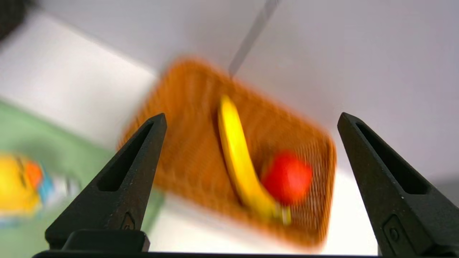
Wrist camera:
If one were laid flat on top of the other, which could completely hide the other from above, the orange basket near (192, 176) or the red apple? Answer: The orange basket.
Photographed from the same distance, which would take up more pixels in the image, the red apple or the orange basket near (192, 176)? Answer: The orange basket.
